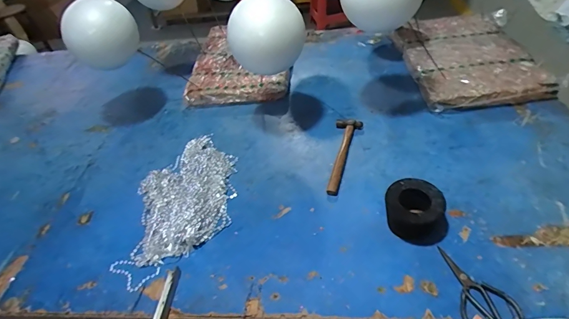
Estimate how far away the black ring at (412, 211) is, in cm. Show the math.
Edge pixels: (416, 178), (416, 245)
Real size: about 14.0 cm
Size in the image = 245 - 178 = 67 px
Focal length: about 360 px
Distance from the camera = focal length * real size / size in the image = 360 * 14.0 / 67 = 75.2 cm
